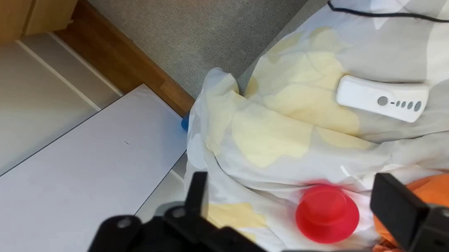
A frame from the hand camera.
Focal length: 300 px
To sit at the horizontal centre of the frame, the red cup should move left.
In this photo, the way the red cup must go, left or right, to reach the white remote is right.
